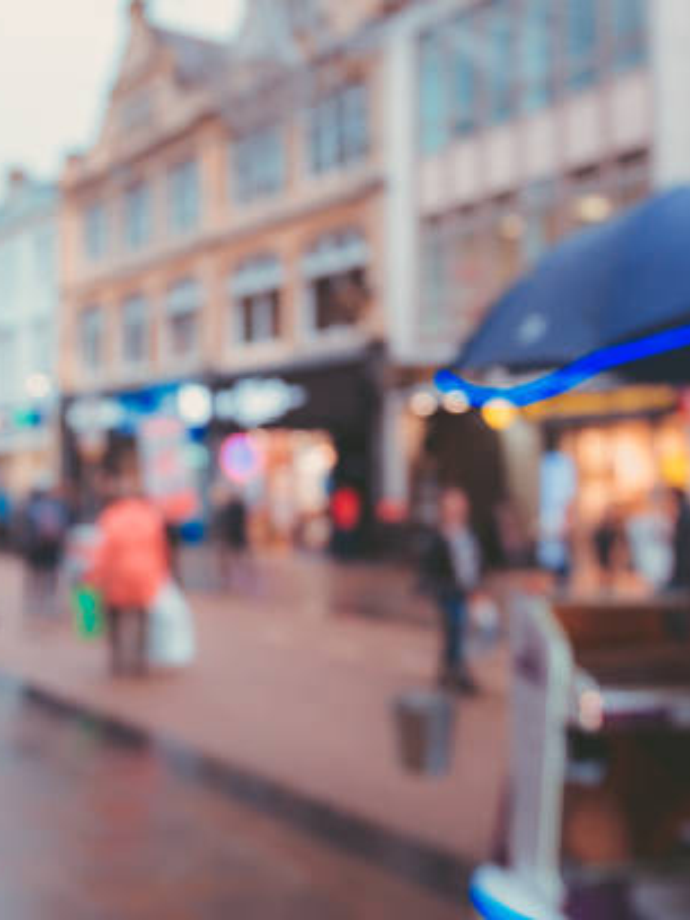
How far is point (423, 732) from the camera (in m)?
5.07
